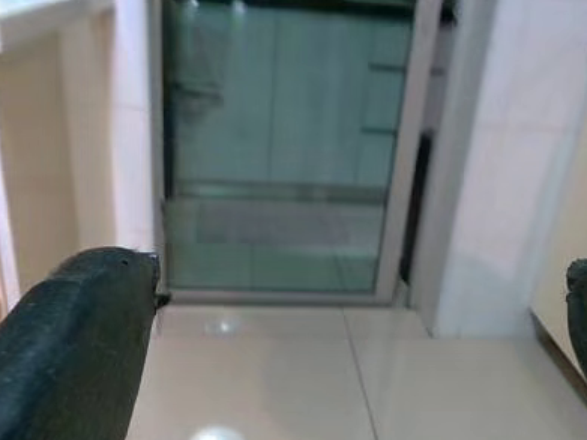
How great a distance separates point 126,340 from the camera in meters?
0.09

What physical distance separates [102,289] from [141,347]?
0.02 meters

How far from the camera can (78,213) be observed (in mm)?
997

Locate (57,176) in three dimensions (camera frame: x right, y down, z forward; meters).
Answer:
(-0.342, -0.063, 0.895)

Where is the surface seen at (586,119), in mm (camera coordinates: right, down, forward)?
(584, -201, 1195)

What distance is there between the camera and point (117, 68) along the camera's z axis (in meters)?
1.13

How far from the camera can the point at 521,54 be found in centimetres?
115.6

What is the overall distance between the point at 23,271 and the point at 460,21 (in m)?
0.95

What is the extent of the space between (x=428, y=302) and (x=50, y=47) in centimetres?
98.0

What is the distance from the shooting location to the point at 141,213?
4.103ft

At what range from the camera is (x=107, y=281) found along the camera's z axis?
8.1cm

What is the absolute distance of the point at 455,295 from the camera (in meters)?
1.37

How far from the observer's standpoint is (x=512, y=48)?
3.778 feet

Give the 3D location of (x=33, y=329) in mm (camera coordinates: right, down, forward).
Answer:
(-29, 12, 69)

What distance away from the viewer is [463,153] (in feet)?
4.11

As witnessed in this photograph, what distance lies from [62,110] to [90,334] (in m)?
0.90

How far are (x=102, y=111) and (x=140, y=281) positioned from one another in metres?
1.08
